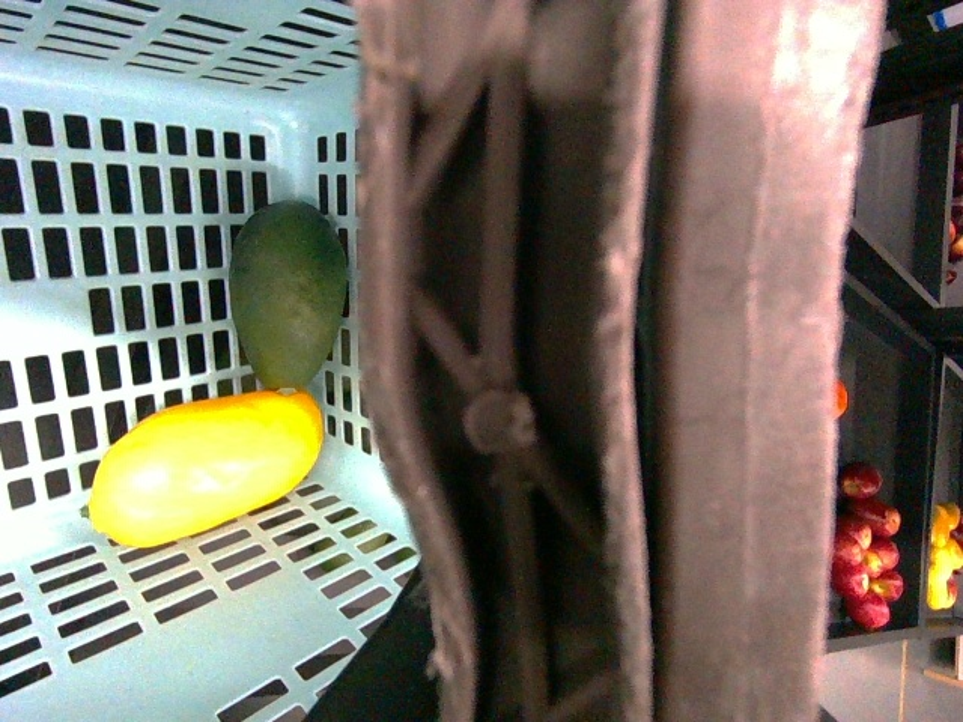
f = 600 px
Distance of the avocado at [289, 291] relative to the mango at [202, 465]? 8.6 cm
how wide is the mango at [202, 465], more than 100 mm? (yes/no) no
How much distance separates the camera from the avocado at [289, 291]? 26.5 cm
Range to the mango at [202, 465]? 26.4 cm
